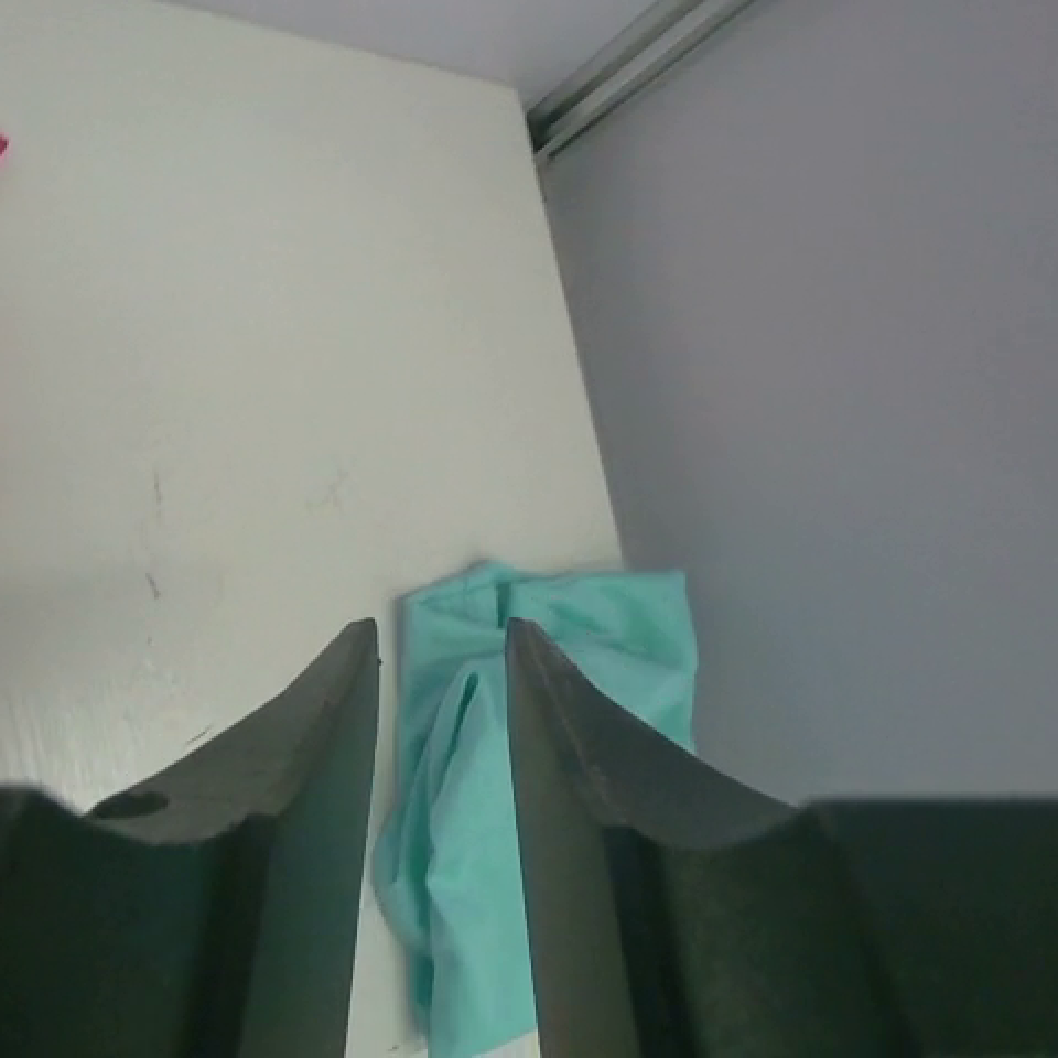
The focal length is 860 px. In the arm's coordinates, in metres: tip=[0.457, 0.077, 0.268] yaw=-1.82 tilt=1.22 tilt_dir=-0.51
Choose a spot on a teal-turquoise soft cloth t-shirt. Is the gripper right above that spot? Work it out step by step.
Teal-turquoise soft cloth t-shirt: pixel (448, 876)
Going straight down, the gripper lands at: (101, 712)
Error right in the image: about 0.146 m
Error up in the image: about -0.068 m
Image right, in the arm's axes = (cos(yaw), sin(yaw)) = (cos(-1.82), sin(-1.82)) = (-0.247, -0.969)
Image up, in the arm's axes = (-sin(yaw), cos(yaw)) = (0.969, -0.247)
Move = error right * image right + error up * image up = 0.146 * (-0.247, -0.969) + (-0.068) * (0.969, -0.247) = (-0.102, -0.125) m
Goal = tip + move = (0.457, 0.077) + (-0.102, -0.125) = (0.355, -0.048) m
Length of the move = sqrt((-0.102)^2 + (-0.125)^2) = 0.161 m
Lined up (within 0.02 m)? 0.161 >= 0.02, so no
